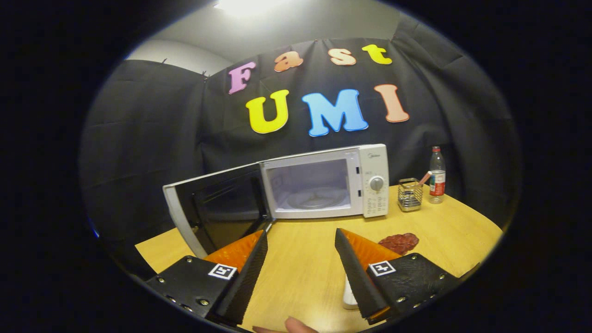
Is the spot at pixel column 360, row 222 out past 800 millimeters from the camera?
no

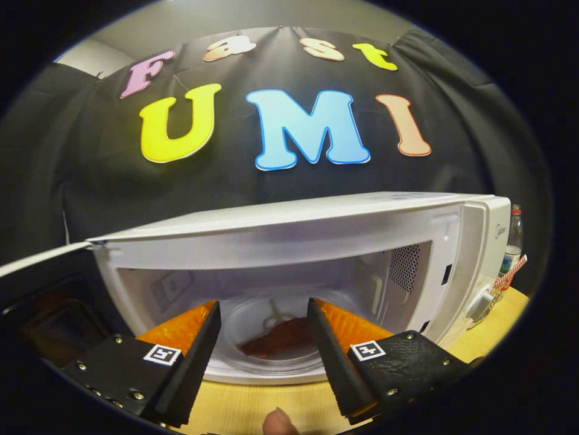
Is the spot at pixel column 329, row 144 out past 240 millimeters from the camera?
yes

